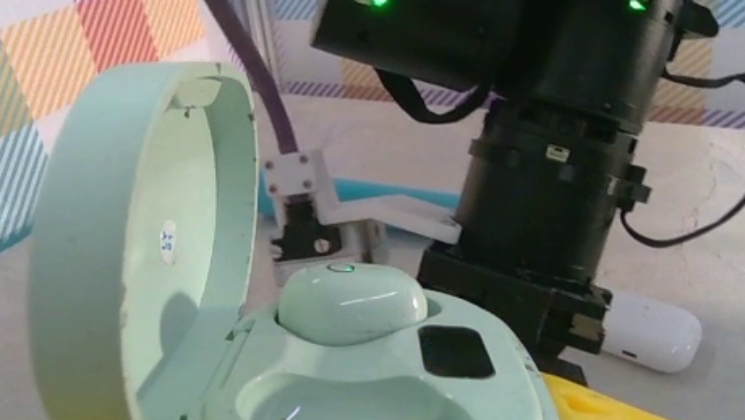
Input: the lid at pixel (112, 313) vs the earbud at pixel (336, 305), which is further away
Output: earbud
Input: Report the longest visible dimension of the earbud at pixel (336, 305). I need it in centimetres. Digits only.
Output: 2.0
